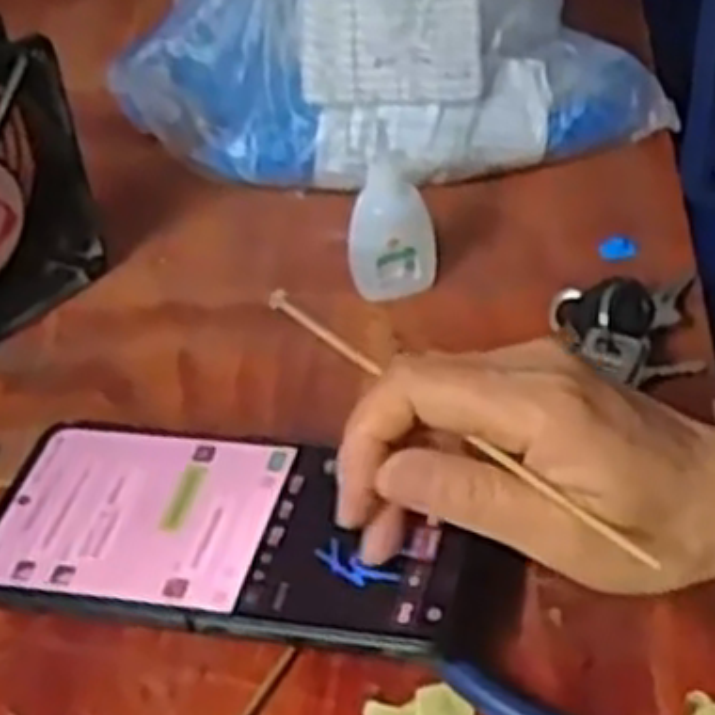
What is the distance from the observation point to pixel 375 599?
431 mm

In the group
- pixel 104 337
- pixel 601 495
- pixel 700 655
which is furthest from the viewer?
pixel 104 337

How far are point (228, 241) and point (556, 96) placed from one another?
0.17 metres

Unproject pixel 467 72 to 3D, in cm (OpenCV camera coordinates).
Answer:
(5.0, -13.0, 59.3)

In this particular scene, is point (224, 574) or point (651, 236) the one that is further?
point (651, 236)

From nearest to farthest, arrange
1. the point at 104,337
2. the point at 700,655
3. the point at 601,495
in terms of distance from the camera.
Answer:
the point at 601,495
the point at 700,655
the point at 104,337

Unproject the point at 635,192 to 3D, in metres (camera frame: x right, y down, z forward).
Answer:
(0.131, -0.077, 0.611)

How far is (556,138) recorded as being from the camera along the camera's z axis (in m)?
0.62

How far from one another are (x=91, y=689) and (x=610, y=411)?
0.638ft

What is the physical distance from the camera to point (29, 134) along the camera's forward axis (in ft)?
1.77

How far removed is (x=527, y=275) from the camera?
0.58m

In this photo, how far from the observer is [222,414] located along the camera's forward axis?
1.742 ft

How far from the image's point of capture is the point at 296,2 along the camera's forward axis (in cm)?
59.6

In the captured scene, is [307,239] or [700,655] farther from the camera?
[307,239]

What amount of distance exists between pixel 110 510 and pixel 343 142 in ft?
0.69

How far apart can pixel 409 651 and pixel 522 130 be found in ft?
0.93

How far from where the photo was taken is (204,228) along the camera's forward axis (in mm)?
623

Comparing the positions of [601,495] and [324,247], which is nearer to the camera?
[601,495]

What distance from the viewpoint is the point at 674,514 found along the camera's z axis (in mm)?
386

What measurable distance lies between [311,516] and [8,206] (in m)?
0.19

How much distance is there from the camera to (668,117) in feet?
2.09

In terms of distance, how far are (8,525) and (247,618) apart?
0.10 metres

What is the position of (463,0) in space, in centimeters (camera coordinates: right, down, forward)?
(4.7, -16.0, 57.9)
